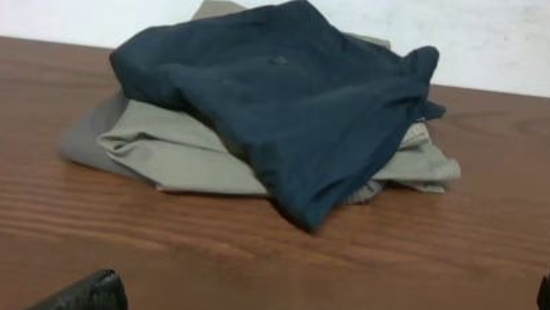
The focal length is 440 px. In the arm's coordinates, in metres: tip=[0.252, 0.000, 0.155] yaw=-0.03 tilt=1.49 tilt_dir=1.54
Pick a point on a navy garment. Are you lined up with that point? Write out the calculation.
Navy garment: pixel (308, 96)
Going straight down, the gripper lands: below the image
Gap right in the image ~ -0.012 m
Gap up in the image ~ 0.284 m
Image right, in the arm's axes = (cos(yaw), sin(yaw)) = (cos(-0.03), sin(-0.03)) = (1.000, -0.030)
Image up, in the arm's axes = (-sin(yaw), cos(yaw)) = (0.030, 1.000)
Move = gap right * image right + gap up * image up = -0.012 * (1.000, -0.030) + 0.284 * (0.030, 1.000) = (-0.003, 0.284) m
New position = tip + move = (0.252, 0.000) + (-0.003, 0.284) = (0.249, 0.284) m
Distance to move = sqrt((-0.003)**2 + 0.284**2) = 0.284 m
Lined up (within 0.02 m)? 0.284 >= 0.02, so no
